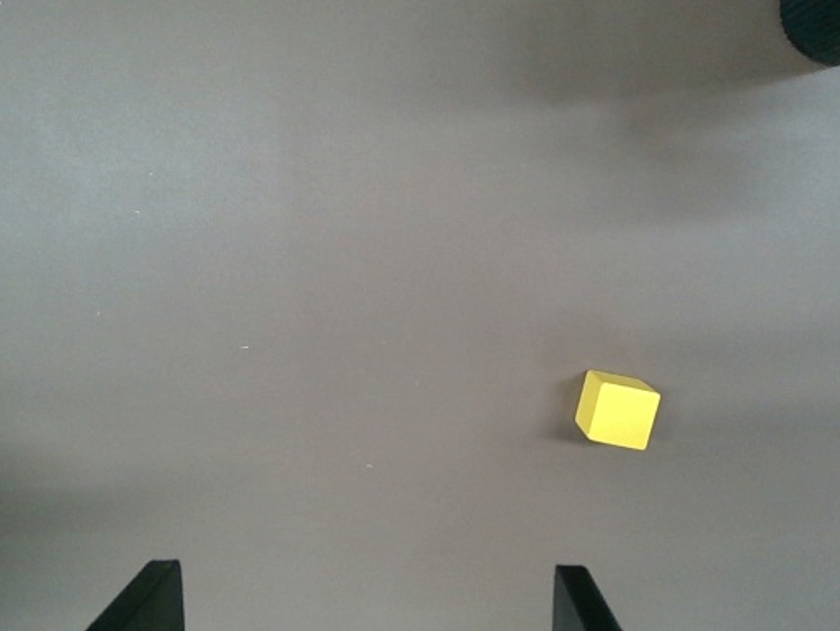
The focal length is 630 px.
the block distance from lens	51 centimetres.
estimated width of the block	6 centimetres.
